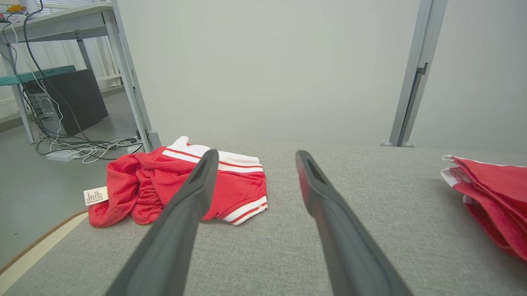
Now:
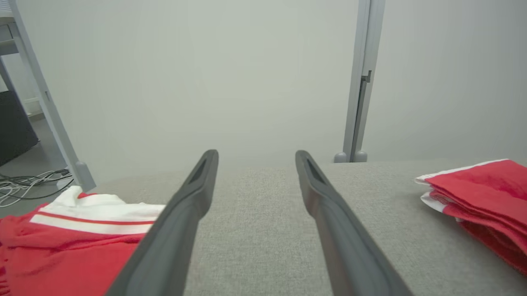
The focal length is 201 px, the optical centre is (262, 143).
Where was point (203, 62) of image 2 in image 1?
[265, 49]
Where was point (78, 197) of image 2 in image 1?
[185, 145]
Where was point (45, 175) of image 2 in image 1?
[117, 142]
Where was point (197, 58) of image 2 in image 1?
[261, 45]
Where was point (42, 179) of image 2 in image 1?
[115, 144]
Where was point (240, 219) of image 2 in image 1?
hidden
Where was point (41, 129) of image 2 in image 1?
[112, 103]
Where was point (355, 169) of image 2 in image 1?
[403, 151]
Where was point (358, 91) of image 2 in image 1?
[412, 83]
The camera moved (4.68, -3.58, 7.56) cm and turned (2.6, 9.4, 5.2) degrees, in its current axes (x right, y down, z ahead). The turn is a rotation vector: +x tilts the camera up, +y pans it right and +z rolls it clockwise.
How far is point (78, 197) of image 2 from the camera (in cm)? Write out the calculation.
In image 1: (185, 145)
Lens distortion: too large to triangulate
Depth ≈ 24.8 cm
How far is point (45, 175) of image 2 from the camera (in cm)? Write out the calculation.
In image 1: (117, 142)
Lens distortion: too large to triangulate
Depth ≈ 105.0 cm
